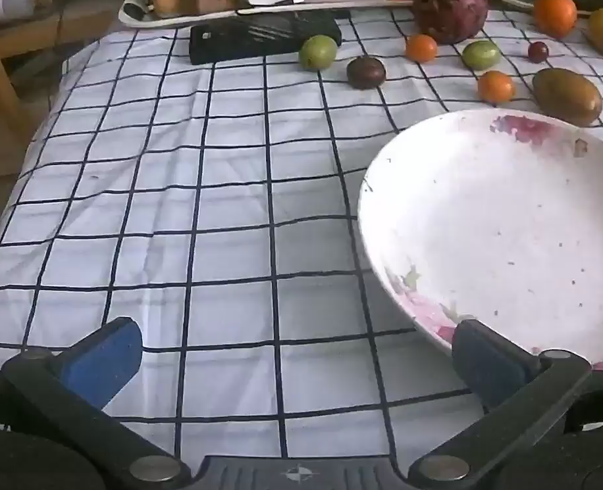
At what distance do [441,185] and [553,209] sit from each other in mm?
76

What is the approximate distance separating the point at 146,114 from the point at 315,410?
0.28m

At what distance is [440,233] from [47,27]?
2.732 feet

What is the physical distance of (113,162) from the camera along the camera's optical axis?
336mm

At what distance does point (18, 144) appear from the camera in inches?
35.52

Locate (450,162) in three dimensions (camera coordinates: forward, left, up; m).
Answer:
(0.303, -0.096, 0.053)

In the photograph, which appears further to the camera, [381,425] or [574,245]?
[574,245]

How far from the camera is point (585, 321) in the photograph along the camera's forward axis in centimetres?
22.8

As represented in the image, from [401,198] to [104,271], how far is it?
17.8 cm

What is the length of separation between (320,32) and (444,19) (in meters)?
0.12

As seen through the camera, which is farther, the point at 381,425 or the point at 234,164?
the point at 234,164

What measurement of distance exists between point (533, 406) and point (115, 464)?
0.223ft

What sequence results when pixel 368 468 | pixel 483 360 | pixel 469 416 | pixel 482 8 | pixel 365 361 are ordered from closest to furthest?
pixel 368 468 → pixel 483 360 → pixel 469 416 → pixel 365 361 → pixel 482 8

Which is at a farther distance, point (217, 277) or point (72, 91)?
point (72, 91)

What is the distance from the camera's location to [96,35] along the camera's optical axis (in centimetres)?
78.2

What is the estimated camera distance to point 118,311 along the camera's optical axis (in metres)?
0.25

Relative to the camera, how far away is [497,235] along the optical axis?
271 millimetres

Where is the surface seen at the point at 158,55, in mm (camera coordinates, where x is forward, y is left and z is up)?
(439, 140, 184)

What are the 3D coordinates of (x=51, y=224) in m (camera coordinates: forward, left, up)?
(0.297, 0.167, 0.012)

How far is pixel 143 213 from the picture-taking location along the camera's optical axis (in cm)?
30.1

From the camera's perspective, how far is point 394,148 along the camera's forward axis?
286mm

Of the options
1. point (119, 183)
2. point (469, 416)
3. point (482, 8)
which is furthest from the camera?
point (482, 8)

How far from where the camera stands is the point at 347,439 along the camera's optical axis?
0.672 ft
